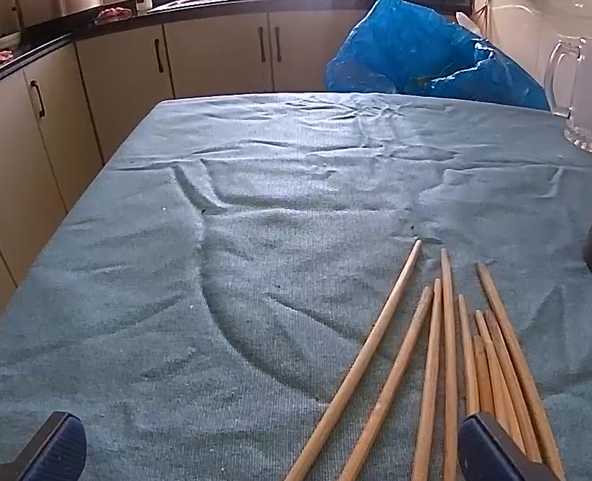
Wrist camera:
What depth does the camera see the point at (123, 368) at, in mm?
236
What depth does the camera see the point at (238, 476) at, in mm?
184
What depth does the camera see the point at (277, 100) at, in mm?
605
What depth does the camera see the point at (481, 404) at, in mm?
209
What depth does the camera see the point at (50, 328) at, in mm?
259
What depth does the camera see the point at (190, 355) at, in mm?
246
